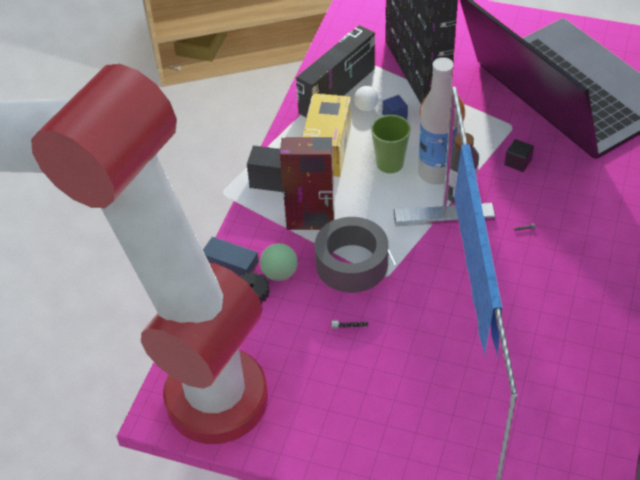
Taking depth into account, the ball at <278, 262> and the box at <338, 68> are 0.42 metres apart.
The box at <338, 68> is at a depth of 1.88 metres.
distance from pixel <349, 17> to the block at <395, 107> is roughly 0.30 metres
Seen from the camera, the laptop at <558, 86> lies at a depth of 1.73 metres.
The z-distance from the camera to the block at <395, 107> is 1.87 metres.
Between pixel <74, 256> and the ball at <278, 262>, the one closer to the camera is the ball at <278, 262>.
